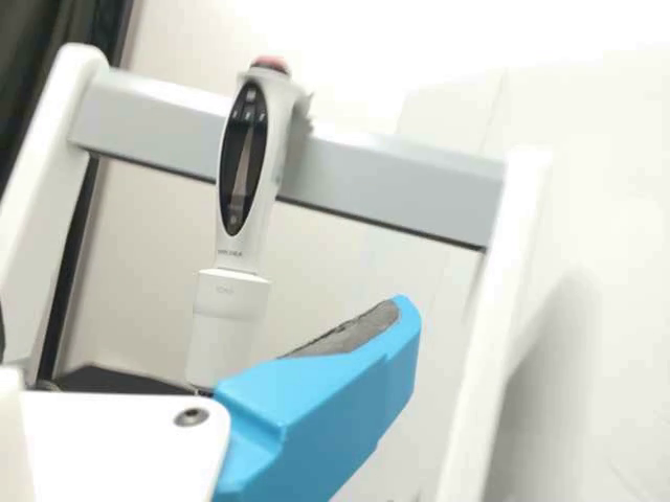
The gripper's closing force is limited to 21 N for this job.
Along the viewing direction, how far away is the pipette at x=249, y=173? 233 millimetres.
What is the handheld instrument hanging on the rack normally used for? It is normally used to draw up and dispense measured amounts of liquid.
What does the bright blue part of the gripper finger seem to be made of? Plastic
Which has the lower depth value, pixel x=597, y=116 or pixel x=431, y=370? Pixel x=597, y=116.
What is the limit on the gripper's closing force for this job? The closing force is limited to 21 N.
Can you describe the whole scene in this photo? A white handheld lab instrument with a dark oval display hangs upright on a grey bar held between white posts. A bright blue gripper finger with a dark grey pad reaches in from the bottom, attached to a white part with a screw. The background is a pale, brightly lit wall with a dark area at the upper left.
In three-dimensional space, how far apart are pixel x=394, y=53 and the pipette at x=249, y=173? 840 millimetres.
